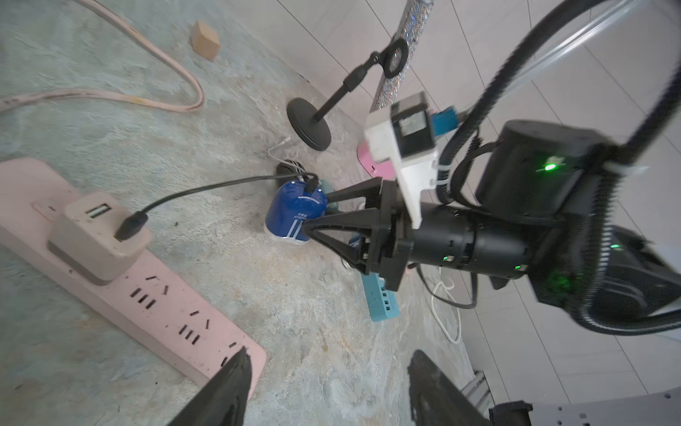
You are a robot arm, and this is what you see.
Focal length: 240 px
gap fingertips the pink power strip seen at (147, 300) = 7 in
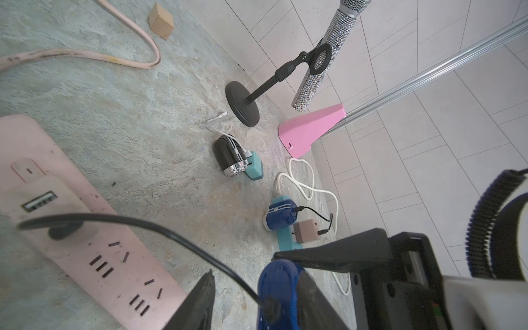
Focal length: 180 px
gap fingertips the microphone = 16 in
